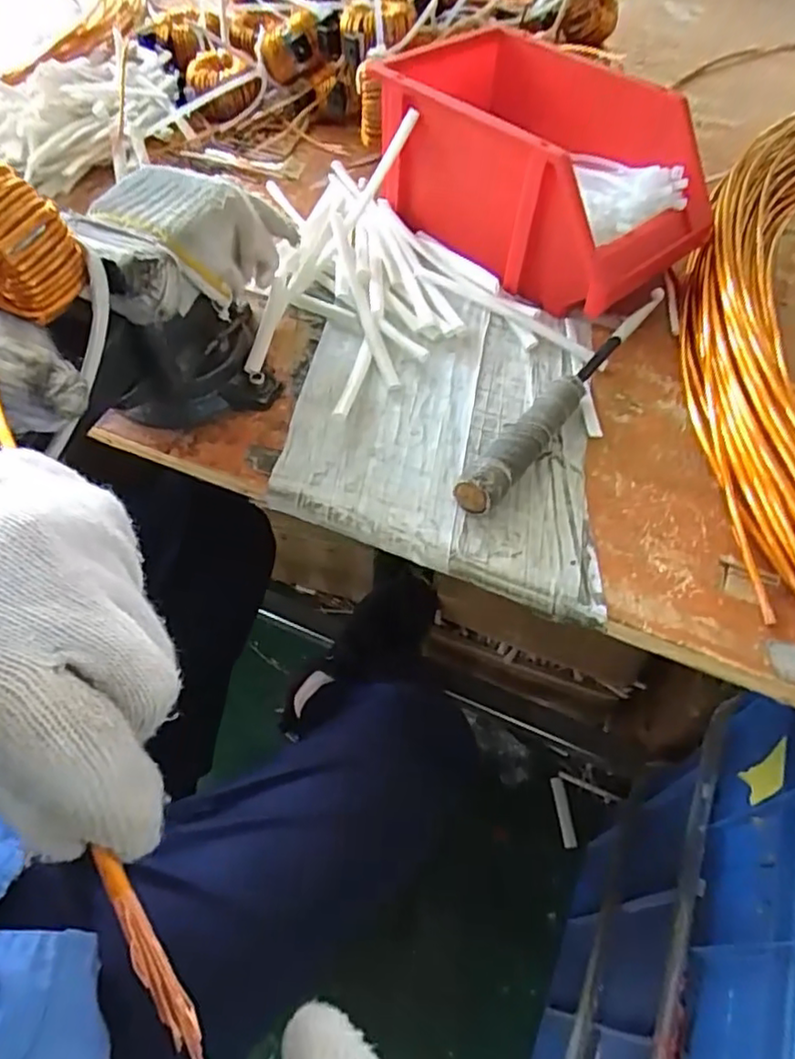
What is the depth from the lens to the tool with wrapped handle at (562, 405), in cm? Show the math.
Opposite edges: (664, 292), (461, 509)
Real size across the line of sight ~ 20.5 cm
Size in the image = sqrt((664 - 461)**2 + (509 - 292)**2) = 297 px
Focal length ~ 640 px
Depth = focal length * real size / size in the image = 640 * 20.5 / 297 = 44.2 cm
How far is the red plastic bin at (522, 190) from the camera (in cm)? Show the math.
Opposite edges: (381, 192), (709, 192)
Real size across the line of sight ~ 26.8 cm
Size in the image = 709 - 381 = 328 px
Depth = focal length * real size / size in the image = 640 * 26.8 / 328 = 52.3 cm
